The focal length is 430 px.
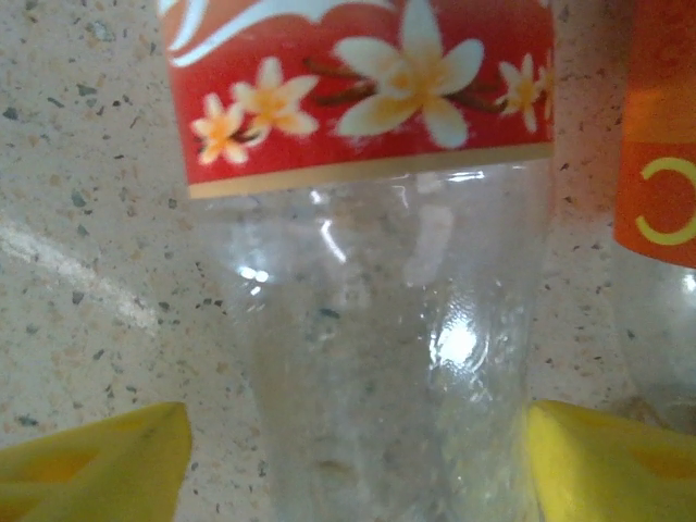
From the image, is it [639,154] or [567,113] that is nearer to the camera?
[639,154]

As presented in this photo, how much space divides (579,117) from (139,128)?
0.11m

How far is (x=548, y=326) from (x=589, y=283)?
17 mm

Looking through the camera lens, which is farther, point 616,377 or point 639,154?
point 616,377

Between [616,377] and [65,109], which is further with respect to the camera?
[616,377]

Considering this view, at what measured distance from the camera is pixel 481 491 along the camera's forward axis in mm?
132

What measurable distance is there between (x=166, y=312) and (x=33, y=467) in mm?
45

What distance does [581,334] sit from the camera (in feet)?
0.41

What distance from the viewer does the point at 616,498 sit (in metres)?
0.06

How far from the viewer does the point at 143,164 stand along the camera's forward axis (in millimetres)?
101

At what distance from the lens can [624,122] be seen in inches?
3.73

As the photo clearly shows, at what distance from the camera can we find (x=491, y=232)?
114 mm

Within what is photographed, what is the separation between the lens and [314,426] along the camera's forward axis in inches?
4.74

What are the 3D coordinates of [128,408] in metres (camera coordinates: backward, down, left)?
(-0.113, 0.038, 0.059)

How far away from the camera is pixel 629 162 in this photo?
9.3 centimetres

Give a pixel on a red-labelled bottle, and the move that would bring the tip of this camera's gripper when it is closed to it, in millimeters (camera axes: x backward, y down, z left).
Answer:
(370, 326), offset (-23, -18, -4)

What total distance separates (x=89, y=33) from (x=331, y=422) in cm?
11.3

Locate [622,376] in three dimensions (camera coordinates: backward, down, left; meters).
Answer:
(-0.128, 0.034, -0.083)
